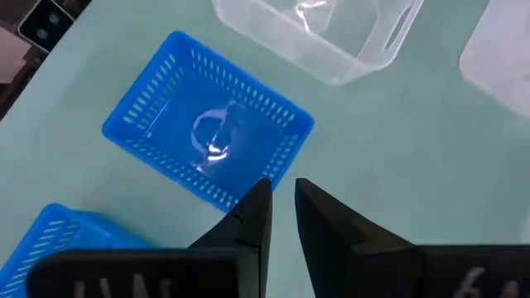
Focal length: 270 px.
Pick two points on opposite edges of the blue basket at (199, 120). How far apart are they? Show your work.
True span ≈ 15.4 cm
Edge pixels: (137, 79), (283, 174)
Span in pixels = sqrt((283 - 137)^2 + (174 - 79)^2) = 174 px
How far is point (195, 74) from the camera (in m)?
0.29
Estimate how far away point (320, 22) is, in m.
0.32
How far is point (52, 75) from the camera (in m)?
0.28
